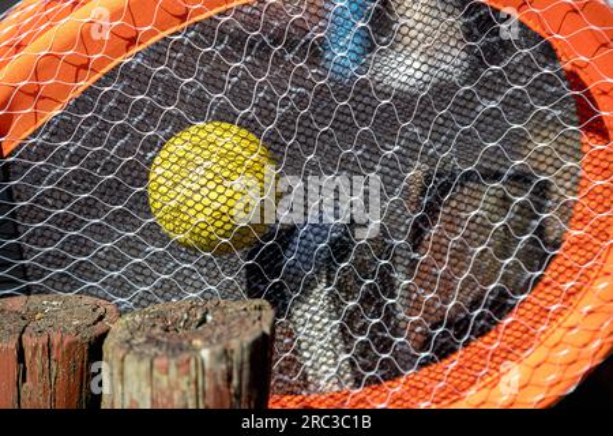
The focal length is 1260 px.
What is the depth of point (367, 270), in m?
0.703
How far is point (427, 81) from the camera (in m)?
0.675
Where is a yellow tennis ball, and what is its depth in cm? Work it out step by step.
Position in the image: (211, 187)
Edge pixels: (206, 251), (218, 121)
Size in pixels = √((218 − 206)² + (251 − 121)²) = 131 px
Actual size ≈ 6.7 cm
Distance from the camera = focal length × actual size ÷ size in pixels = 1260 × 6.7 ÷ 131 = 64.4 cm
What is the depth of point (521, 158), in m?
0.698
